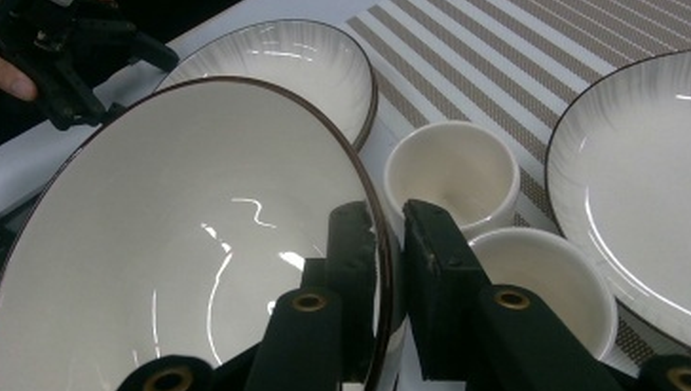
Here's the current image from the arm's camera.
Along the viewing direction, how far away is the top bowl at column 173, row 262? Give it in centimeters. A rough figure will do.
17 cm.
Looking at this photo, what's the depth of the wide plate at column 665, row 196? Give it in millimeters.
227 mm.
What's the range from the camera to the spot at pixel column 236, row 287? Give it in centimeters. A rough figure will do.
17 cm.
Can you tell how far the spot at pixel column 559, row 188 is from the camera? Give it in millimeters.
223 mm.
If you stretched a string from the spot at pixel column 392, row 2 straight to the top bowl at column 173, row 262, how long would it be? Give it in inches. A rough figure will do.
12 in.
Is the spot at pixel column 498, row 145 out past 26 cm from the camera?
No.
